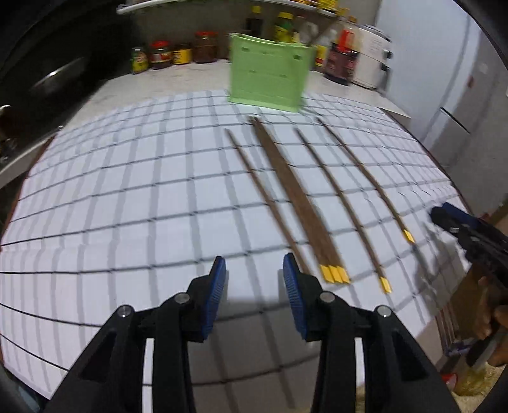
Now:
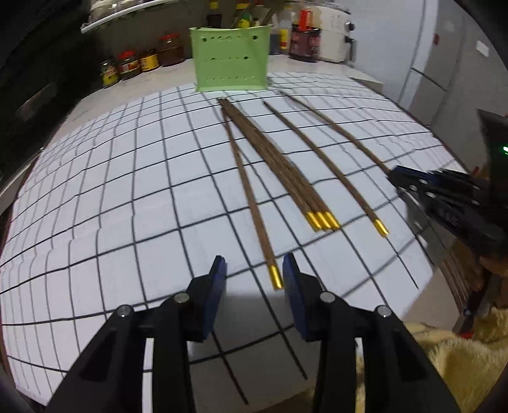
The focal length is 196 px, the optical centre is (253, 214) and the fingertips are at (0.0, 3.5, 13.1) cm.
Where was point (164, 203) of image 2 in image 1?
[184, 230]
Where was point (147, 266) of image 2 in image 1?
[162, 294]
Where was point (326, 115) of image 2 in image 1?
[355, 153]
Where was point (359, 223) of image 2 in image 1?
[367, 280]
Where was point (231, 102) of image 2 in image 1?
[263, 123]
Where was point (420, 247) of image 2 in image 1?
[416, 305]
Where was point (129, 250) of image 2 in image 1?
[144, 273]
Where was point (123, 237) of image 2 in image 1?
[138, 257]
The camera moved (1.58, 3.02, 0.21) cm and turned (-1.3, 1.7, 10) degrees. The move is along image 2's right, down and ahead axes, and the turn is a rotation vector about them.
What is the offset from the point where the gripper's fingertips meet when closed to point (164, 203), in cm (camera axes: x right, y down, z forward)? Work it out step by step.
Match in image 1: (184, 230)
Lens distortion: small
Without the rotation = (184, 230) rotated by (1.3, -1.7, -10) degrees = (181, 238)
Parallax in y = 238 - 203 = 35 px
Pixels from centre = 238 - 214 = 24 px
Depth = (focal length · move down - pixels from centre · move ahead) / parallax = (196 · 3.02 - 24 · 0.21) / 35 = (591.92 - 5.04) / 35 = 586.88 / 35 = 16.8 cm
Right of the camera ≈ -8.2 cm
Down from the camera ≈ -1.0 cm
From the fingertips = (right, down, depth) - fingertips = (-8.2, -1.0, 16.8) - (0.0, 3.5, 13.1) = (-8.2, -4.5, 3.7) cm
Would the fingertips close on that exact spot? no
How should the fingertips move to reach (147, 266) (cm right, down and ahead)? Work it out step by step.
Match in image 1: (162, 294)
Lens distortion: too large to triangulate
Depth by eye ≈ 12.6 cm
Right of the camera ≈ -7.8 cm
Down from the camera ≈ 3.8 cm
From the fingertips = (right, down, depth) - fingertips = (-7.8, 3.8, 12.6) - (0.0, 3.5, 13.1) = (-7.8, 0.3, -0.5) cm
Would the fingertips close on that exact spot? no
